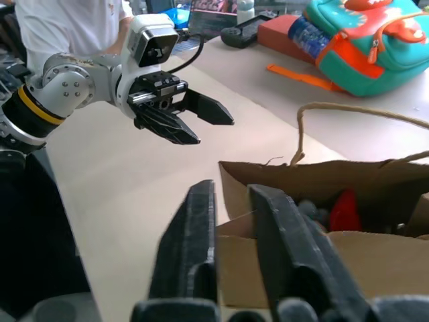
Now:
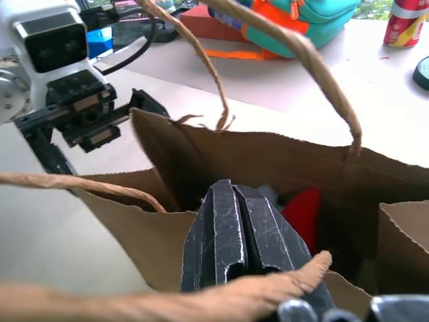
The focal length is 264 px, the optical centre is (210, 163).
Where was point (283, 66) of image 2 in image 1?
[347, 102]
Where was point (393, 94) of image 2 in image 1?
out of view
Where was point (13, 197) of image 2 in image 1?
[92, 169]
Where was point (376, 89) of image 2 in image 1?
out of view
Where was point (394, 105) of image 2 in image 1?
out of view
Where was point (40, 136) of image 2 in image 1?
moved
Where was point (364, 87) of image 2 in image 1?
[424, 145]
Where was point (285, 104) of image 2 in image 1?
[340, 144]
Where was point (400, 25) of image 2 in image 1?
out of view
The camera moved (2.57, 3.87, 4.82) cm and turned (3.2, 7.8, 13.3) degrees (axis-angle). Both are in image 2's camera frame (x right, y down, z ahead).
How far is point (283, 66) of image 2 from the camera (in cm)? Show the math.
Same point in image 1: (347, 102)
Lens distortion: small
Corrected for the turn = (347, 102) rotated by (-3.2, -7.8, -13.3) degrees = (288, 96)
Parallax in y = 96 - 66 = 30 px
Pixels from centre = 96 - 163 = -67 px
Depth = (focal length · move down - pixels from centre · move ahead) / parallax = (264 · 3.87 - (-67) · 4.82) / 30 = (1021.68 - (-322.94)) / 30 = 1344.62 / 30 = 44.8 cm
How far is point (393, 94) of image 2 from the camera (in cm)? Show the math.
Same point in image 1: out of view, so can't triangulate
Estimated depth ≈ 35.2 cm
